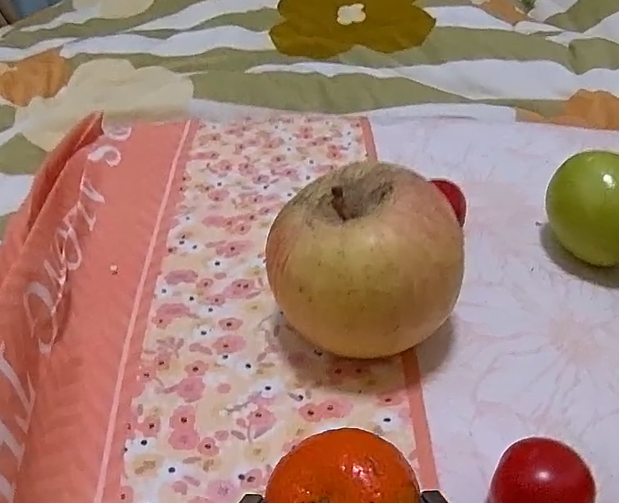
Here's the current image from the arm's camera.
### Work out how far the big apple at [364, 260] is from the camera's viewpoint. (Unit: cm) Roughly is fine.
20 cm.

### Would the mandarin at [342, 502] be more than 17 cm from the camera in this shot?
Nope.

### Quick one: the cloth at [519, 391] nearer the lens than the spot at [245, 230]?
Yep.

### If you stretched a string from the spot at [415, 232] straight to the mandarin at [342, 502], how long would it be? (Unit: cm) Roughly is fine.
10 cm.

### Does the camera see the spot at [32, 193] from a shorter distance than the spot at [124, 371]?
Nope.

